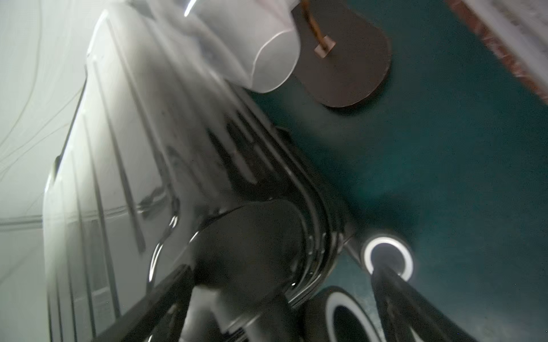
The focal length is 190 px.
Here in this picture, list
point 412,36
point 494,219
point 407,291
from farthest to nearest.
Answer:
point 412,36
point 494,219
point 407,291

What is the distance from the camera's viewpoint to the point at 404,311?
0.07m

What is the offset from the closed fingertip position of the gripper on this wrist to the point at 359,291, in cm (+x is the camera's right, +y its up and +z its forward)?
(11.4, -10.2, 16.4)

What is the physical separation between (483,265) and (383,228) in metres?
0.09

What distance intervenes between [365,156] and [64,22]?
46.9 centimetres

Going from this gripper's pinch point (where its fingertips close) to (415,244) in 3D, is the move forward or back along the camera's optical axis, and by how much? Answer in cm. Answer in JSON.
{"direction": "forward", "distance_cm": 13.7}

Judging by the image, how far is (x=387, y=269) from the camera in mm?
87

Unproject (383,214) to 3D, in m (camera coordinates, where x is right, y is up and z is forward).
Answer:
(0.144, -0.055, 0.253)

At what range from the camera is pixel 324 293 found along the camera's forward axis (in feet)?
0.35

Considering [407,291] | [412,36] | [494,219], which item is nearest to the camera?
[407,291]

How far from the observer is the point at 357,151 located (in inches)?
10.92

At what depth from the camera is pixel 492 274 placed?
0.20m

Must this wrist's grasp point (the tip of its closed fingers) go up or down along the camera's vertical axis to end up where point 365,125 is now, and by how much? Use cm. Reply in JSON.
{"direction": "up", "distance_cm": 11.1}

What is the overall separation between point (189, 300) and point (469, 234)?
0.912 ft

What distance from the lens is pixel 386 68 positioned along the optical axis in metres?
0.25

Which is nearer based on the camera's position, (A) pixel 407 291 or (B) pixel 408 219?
(A) pixel 407 291

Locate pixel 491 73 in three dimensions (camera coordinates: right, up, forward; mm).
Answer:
(240, 99, 211)

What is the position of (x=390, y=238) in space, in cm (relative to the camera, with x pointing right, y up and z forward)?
(13.2, -7.3, 21.8)

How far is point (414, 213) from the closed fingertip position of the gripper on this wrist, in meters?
0.22

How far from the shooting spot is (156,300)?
7.2 centimetres

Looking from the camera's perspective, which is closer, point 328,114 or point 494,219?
point 494,219

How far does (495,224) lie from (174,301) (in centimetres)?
29.6

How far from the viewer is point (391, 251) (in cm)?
21.7

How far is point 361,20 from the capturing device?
274 mm

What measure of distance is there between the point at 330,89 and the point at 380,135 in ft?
0.31

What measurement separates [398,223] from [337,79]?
0.661 feet

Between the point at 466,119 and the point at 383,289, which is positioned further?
the point at 466,119
